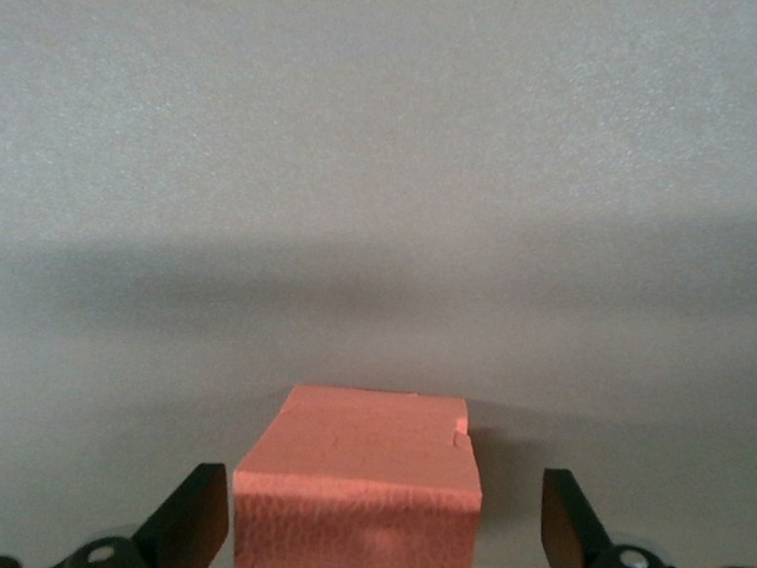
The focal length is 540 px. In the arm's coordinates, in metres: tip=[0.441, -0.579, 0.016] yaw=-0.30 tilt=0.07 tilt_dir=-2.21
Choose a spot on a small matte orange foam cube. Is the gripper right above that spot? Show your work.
Small matte orange foam cube: pixel (357, 494)
Where the gripper would land: (385, 498)
Offset right in the picture ~ -0.002 m
Offset up in the picture ~ 0.026 m
Picture right, in the arm's axes = (cos(yaw), sin(yaw)) = (cos(-0.30), sin(-0.30)) = (0.955, -0.296)
Picture up, in the arm's axes = (-sin(yaw), cos(yaw)) = (0.296, 0.955)
Move = offset right * picture right + offset up * picture up = -0.002 * (0.955, -0.296) + 0.026 * (0.296, 0.955) = (0.006, 0.025) m
Target = tip + move = (0.441, -0.579) + (0.006, 0.025) = (0.447, -0.554) m
Length of the move = sqrt(0.006**2 + 0.025**2) = 0.026 m
Lined up (within 0.02 m)? 0.026 >= 0.02, so no
